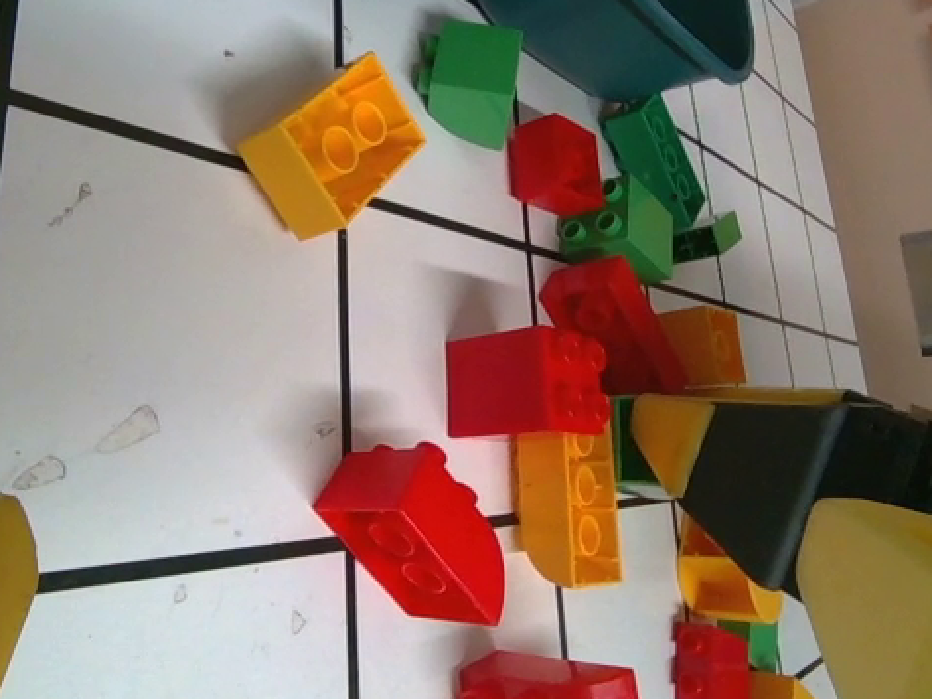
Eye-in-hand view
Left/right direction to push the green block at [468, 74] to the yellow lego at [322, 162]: left.
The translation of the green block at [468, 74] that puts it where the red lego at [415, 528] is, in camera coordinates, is 19 mm to the left, 127 mm down and 81 mm back.
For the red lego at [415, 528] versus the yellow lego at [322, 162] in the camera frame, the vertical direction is down.
